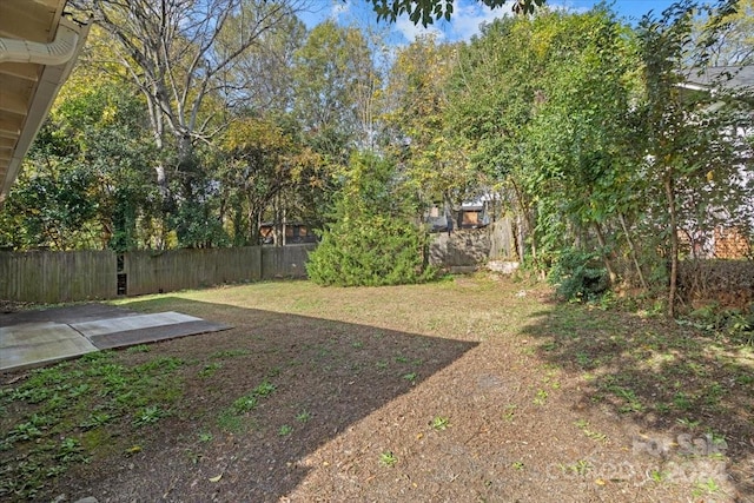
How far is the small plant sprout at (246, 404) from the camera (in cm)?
291.0
